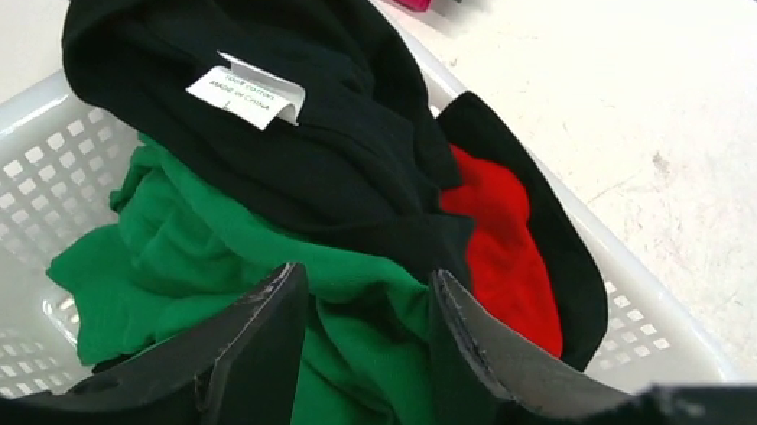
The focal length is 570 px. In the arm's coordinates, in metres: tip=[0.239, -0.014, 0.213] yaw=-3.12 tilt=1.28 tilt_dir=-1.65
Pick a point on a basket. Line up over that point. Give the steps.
Basket: at (19, 181)
Spot straight below the gripper: (347, 298)
Offset right in the image ≈ -0.126 m
Offset up in the image ≈ 0.064 m
Image right, in the arm's axes = (cos(yaw), sin(yaw)) = (cos(-3.12), sin(-3.12)) = (-1.000, -0.022)
Image up, in the arm's axes = (-sin(yaw), cos(yaw)) = (0.022, -1.000)
Move = offset right · image right + offset up · image up = -0.126 · (-1.000, -0.022) + 0.064 · (0.022, -1.000) = (0.127, -0.061) m
Target = tip + move = (0.239, -0.014) + (0.127, -0.061) = (0.366, -0.075) m
Distance to move = √(0.127² + (-0.061)²) = 0.141 m
Lined up before the move (within 0.02 m)? 0.141 ≥ 0.02, so no
